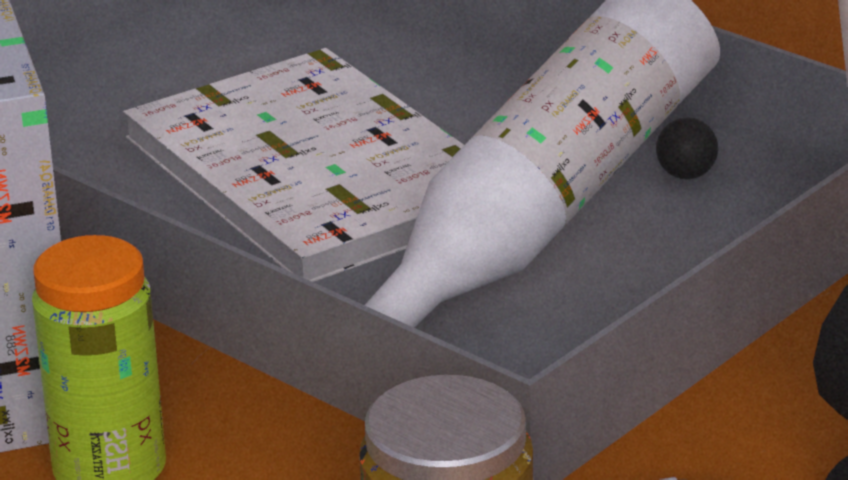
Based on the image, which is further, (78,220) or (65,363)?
(78,220)

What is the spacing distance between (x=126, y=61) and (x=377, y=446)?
25.97 inches

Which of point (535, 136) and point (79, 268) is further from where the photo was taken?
point (535, 136)

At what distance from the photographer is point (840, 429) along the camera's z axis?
5.042 ft

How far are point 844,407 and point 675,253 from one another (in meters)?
0.319

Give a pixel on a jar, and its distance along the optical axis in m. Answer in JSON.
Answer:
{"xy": [98, 360], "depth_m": 1.449}

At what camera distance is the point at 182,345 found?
5.349 ft

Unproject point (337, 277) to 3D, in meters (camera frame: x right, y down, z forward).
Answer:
(-0.053, 0.023, 1.686)

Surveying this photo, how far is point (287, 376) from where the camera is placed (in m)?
1.589

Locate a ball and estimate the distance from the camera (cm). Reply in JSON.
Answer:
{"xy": [687, 148], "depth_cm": 175.2}

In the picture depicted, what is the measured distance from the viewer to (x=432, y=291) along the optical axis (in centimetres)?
159.2

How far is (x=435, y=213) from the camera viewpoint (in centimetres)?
160.1

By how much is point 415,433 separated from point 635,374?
208 millimetres

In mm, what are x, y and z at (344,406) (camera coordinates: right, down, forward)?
(-45, 94, 1564)

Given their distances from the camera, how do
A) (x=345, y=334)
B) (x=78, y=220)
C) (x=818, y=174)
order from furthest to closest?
(x=818, y=174) → (x=78, y=220) → (x=345, y=334)

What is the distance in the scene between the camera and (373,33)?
197.0cm

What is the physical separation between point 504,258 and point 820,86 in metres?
0.280

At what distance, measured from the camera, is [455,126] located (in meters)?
1.847

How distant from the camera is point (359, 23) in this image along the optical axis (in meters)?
1.985
